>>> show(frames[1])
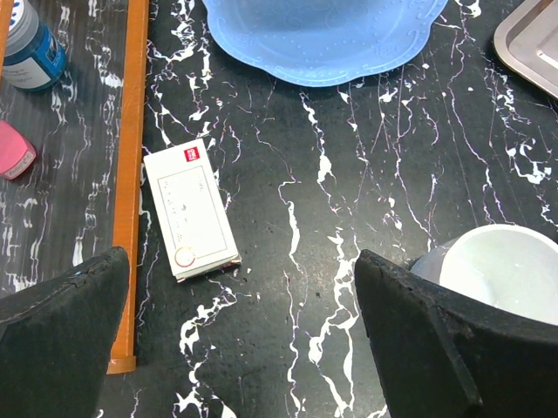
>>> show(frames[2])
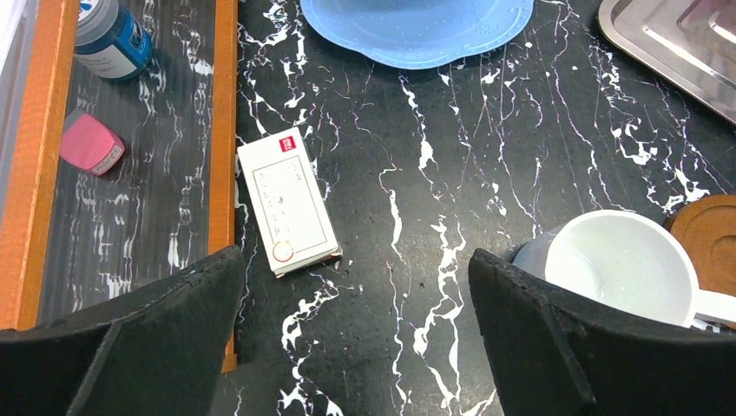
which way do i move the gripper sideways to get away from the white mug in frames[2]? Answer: left
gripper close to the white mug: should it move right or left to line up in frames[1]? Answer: right
